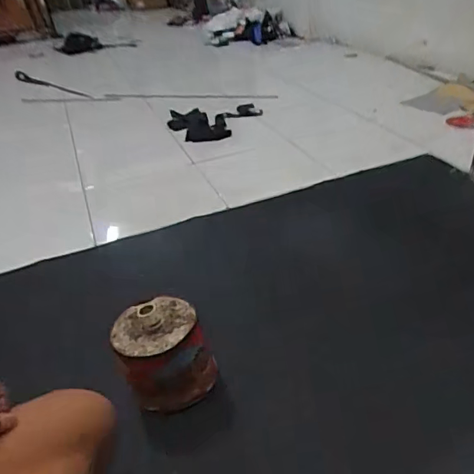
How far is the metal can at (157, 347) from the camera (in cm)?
79.7
